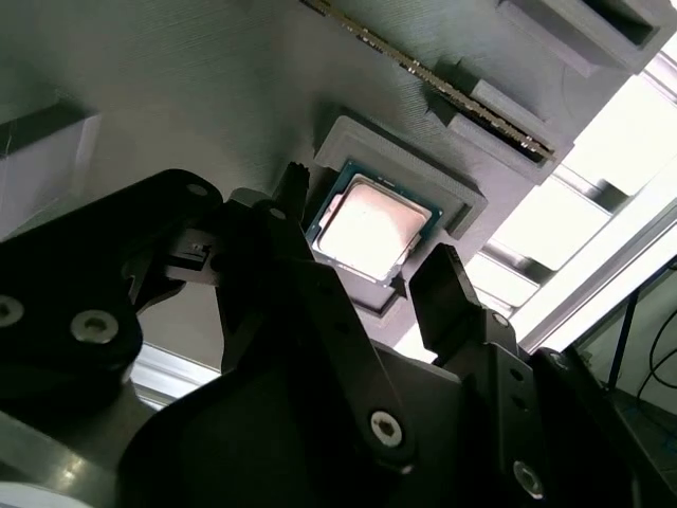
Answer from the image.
I want to know how far point (414, 268) is from the camera. Report lengths in centimeters. Leave out the unit.
=> 16.6
Point (213, 85) is how far from the camera in centimeters? Leave out the unit.
=> 13.2
How far back from the lens is point (368, 94) in centimeters? Leave out the unit.
=> 13.3
Depth reading at point (417, 213) in centimeters? Leave out the unit.
=> 14.1
which is deeper point (617, 75) or point (607, 36)
=> point (617, 75)
what is distance of point (214, 97) to the camera
Report lengths in centimeters. Leave out the unit.
=> 13.4
Give an estimate of the distance between point (414, 268) and point (213, 85). Report lengths in centimeters. Leave out the unit.
=> 9.8
Point (617, 75) is how far from point (368, 94) in centimeters? Leave out the unit.
=> 7.8
